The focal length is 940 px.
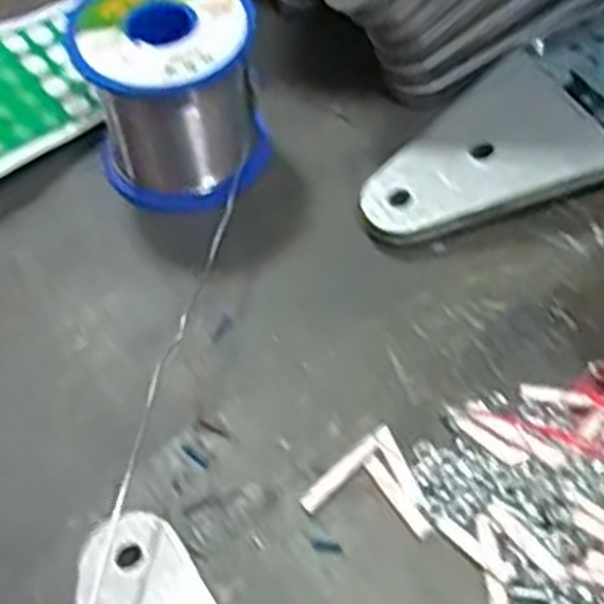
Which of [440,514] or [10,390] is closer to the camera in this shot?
[440,514]

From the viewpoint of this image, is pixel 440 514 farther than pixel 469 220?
No

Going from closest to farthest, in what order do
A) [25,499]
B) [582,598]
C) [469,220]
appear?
[582,598], [25,499], [469,220]

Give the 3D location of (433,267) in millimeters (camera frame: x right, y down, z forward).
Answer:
(48, -13, 343)

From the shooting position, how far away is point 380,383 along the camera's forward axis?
0.313 m

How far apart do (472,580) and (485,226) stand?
0.443 ft

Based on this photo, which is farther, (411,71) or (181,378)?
(411,71)

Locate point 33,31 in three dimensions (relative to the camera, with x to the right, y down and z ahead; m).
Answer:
(-0.113, -0.114, 0.399)

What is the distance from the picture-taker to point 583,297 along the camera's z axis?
0.329 m

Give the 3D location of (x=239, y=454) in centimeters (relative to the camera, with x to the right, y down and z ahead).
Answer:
(-2.0, 4.9, 30.2)

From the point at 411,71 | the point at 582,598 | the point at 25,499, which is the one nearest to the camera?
the point at 582,598

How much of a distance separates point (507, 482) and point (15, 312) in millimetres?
183

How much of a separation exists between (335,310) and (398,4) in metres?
0.113

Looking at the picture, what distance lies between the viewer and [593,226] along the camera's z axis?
34.7 cm

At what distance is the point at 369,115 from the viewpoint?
0.390m

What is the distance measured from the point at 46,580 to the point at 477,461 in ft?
0.443

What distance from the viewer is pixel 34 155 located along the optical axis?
367 mm

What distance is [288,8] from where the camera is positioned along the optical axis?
422 millimetres

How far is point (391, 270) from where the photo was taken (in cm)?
34.3

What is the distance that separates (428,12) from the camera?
34.7 centimetres

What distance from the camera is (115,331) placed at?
33.3cm

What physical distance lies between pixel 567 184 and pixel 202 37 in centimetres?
14.1

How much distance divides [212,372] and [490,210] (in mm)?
117
